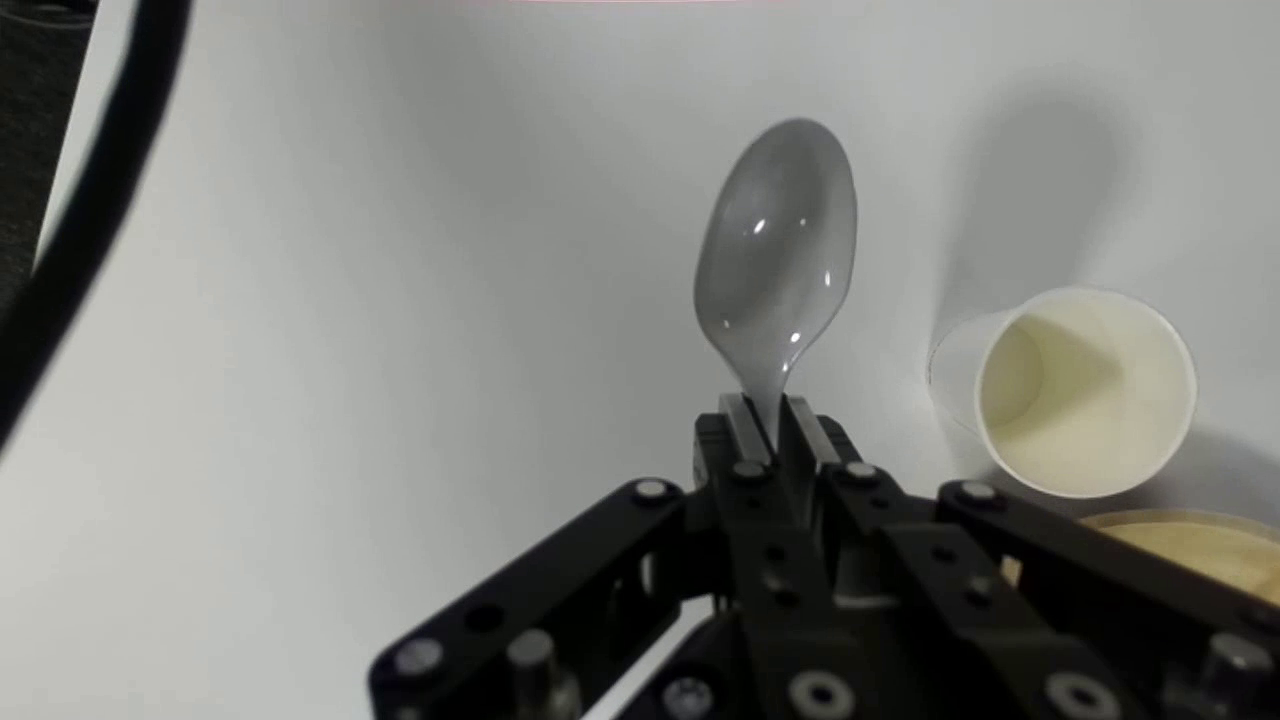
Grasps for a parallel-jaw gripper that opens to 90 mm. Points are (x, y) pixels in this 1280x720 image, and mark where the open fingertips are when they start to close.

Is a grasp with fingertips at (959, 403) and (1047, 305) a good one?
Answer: No

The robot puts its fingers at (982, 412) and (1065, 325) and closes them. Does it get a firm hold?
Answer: No

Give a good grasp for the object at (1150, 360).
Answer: [[1013, 491], [1076, 275]]

